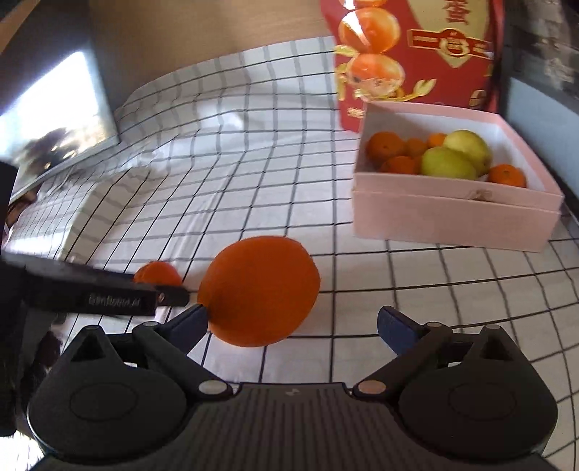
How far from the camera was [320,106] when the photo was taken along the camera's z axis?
41.2 centimetres

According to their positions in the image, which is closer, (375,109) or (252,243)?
(252,243)

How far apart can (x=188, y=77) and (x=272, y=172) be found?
293 mm

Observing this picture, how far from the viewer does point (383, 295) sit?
196 millimetres

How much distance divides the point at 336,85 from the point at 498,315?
42.3 centimetres

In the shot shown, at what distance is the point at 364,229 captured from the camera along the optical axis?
0.766ft

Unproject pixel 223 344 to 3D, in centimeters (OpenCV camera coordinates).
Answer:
(-5.2, 7.8, 19.1)

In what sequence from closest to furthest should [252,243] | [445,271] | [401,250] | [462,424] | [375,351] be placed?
[462,424], [252,243], [375,351], [445,271], [401,250]

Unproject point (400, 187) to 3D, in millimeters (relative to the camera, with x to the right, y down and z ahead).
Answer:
(83, -43, 192)

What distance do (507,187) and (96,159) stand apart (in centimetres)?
73.0

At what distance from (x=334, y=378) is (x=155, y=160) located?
0.47m

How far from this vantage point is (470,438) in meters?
0.03

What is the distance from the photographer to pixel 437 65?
25.8 centimetres

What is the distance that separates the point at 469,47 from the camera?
220 mm

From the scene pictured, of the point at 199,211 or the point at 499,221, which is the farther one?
the point at 199,211

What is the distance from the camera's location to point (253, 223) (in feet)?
0.94

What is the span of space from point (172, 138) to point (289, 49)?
0.27 m

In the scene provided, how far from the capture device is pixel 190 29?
35.6 cm

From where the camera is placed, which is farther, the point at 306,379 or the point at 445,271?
the point at 445,271

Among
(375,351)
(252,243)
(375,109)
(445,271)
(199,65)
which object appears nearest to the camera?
(252,243)

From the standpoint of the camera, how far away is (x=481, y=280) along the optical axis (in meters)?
0.18

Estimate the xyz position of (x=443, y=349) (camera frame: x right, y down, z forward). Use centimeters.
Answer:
(5.0, 3.5, 7.4)

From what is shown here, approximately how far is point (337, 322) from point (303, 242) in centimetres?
9.0
